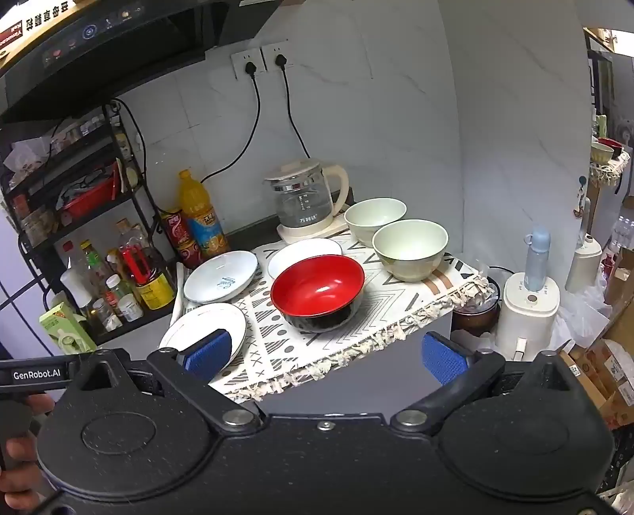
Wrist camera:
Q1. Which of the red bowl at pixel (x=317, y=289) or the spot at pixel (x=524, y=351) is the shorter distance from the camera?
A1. The red bowl at pixel (x=317, y=289).

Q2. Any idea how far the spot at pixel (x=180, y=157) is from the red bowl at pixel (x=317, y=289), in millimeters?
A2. 528 millimeters.

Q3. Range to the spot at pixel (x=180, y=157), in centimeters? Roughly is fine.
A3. 70 centimeters.

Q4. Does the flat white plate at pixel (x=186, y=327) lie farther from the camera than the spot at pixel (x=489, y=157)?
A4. No.

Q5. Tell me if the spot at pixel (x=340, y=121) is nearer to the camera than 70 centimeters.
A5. No.

